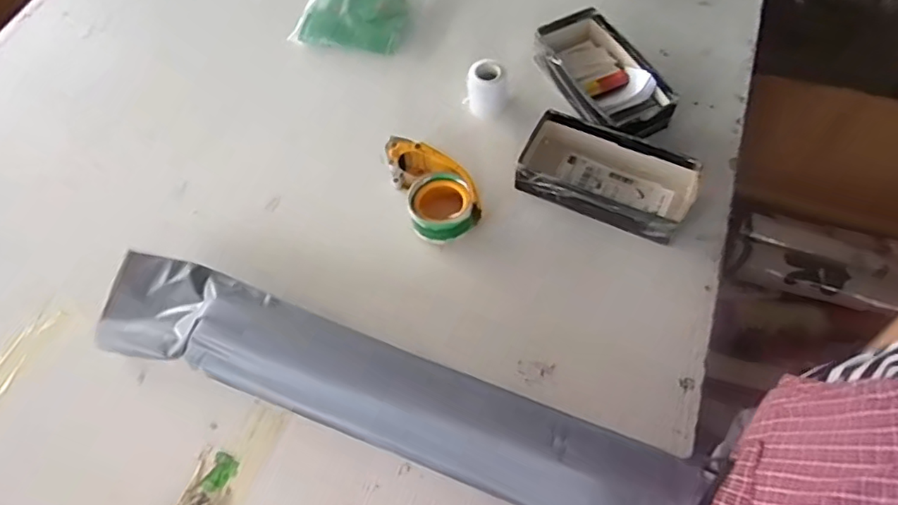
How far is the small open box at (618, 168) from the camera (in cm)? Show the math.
Edge pixels: (523, 147), (691, 206)
True size ≈ 23.3 cm
Size in the image = √((691 - 523)² + (206 - 147)²) = 178 px
Focal length ≈ 560 px
Depth = focal length · true size / size in the image = 560 · 23.3 / 178 = 73.3 cm
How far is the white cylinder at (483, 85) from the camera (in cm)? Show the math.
Edge pixels: (486, 58), (486, 118)
True size ≈ 8.7 cm
Size in the image = 118 - 58 = 60 px
Depth = focal length · true size / size in the image = 560 · 8.7 / 60 = 81.2 cm
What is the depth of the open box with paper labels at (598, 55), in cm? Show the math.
Edge pixels: (553, 20), (652, 134)
True size ≈ 21.7 cm
Size in the image = √((652 - 553)² + (134 - 20)²) = 151 px
Depth = focal length · true size / size in the image = 560 · 21.7 / 151 = 80.5 cm
